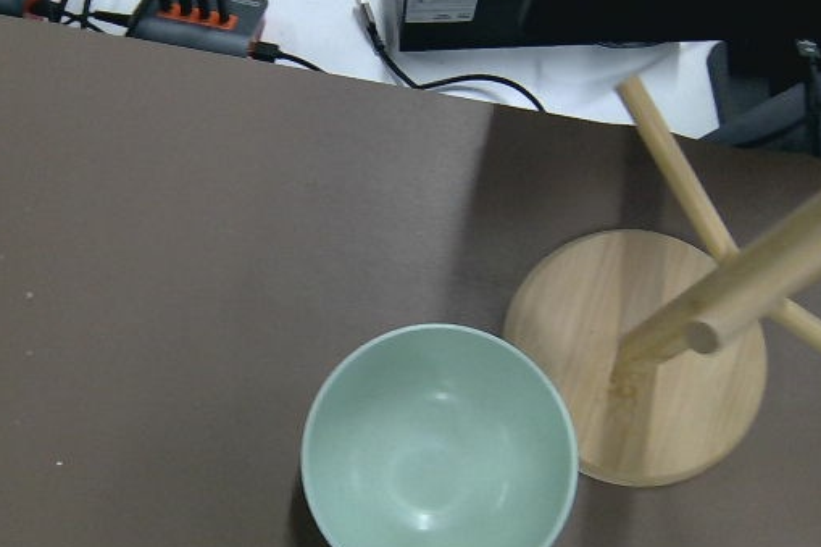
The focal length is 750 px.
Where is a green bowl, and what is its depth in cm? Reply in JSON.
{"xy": [441, 459], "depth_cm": 40.5}
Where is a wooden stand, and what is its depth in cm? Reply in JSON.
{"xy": [613, 313], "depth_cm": 42.6}
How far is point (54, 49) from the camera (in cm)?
47.2
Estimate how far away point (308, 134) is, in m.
0.46
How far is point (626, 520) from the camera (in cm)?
41.0
